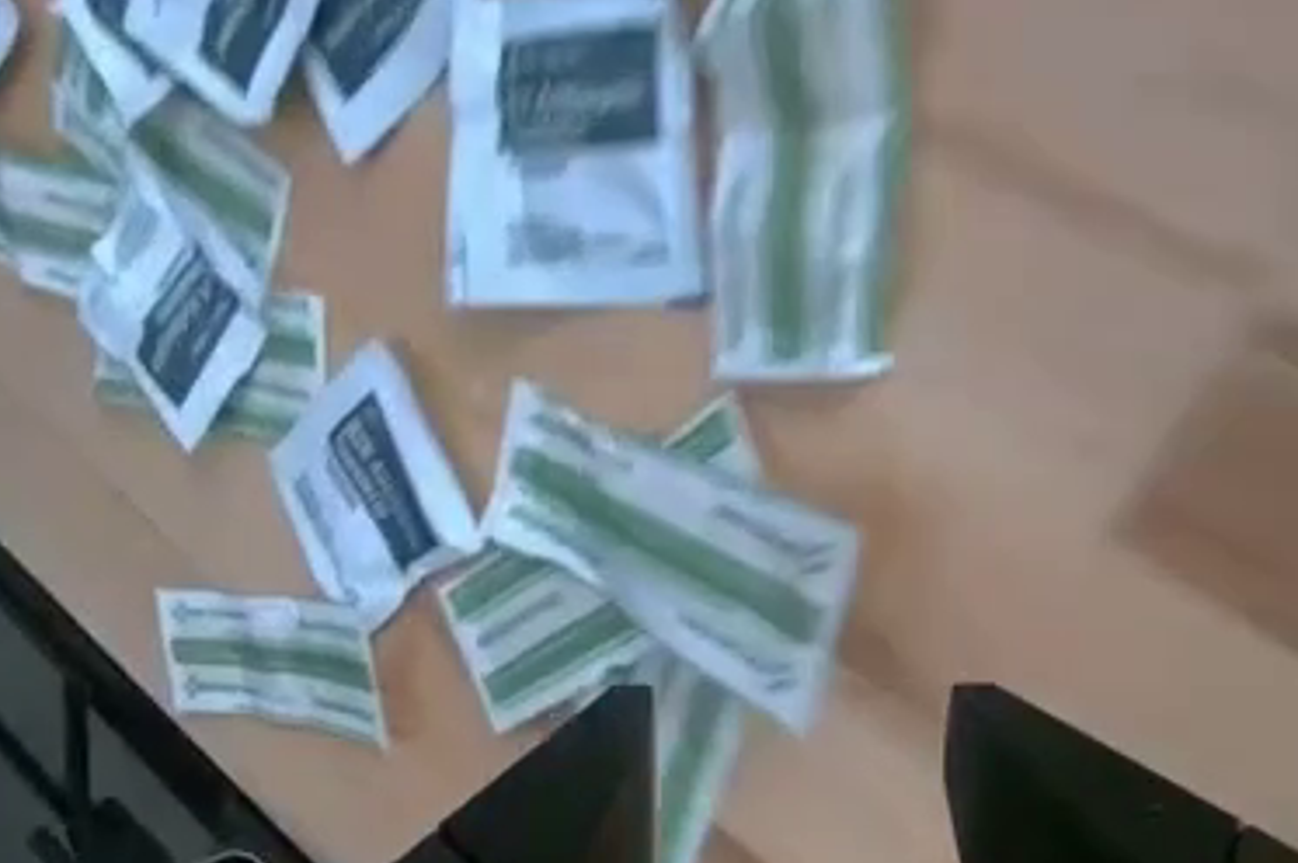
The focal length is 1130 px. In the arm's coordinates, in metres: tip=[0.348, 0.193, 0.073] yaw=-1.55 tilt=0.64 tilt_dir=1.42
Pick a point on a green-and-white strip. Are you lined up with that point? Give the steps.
Green-and-white strip: at (683, 561)
Where the gripper would land if lowered straight down: (1074, 549)
Offset right in the image: about -0.068 m
Offset up in the image: about -0.013 m
Image right, in the arm's axes = (cos(yaw), sin(yaw)) = (cos(-1.55), sin(-1.55)) = (0.021, -1.000)
Image up, in the arm's axes = (-sin(yaw), cos(yaw)) = (1.000, 0.021)
Move = offset right * image right + offset up * image up = -0.068 * (0.021, -1.000) + (-0.013) * (1.000, 0.021) = (-0.014, 0.068) m
Target = tip + move = (0.348, 0.193) + (-0.014, 0.068) = (0.334, 0.261) m
Length of the move = sqrt((-0.014)^2 + 0.068^2) = 0.069 m
Lined up (within 0.02 m)? 0.069 >= 0.02, so no
